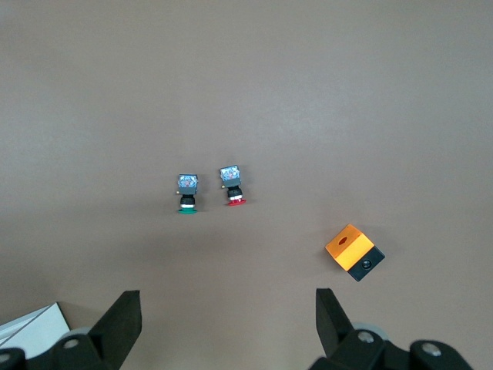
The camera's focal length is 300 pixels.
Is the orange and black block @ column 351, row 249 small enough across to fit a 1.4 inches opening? No.
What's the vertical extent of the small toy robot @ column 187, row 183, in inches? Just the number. 1.1
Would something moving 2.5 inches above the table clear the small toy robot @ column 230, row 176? Yes.
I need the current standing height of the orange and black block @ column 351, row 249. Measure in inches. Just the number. 3.0
